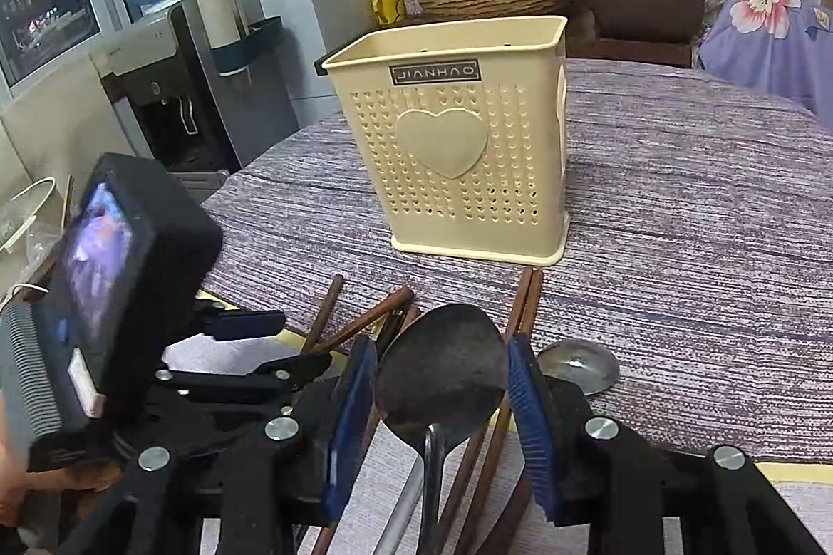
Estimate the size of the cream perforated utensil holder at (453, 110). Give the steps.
True size: about 16.5 cm
Edge pixels: (444, 23), (448, 255)
Size in the image = sqrt((448 - 444)^2 + (255 - 23)^2) = 232 px
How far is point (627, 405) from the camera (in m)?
0.204
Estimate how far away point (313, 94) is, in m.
1.050
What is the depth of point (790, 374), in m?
0.181
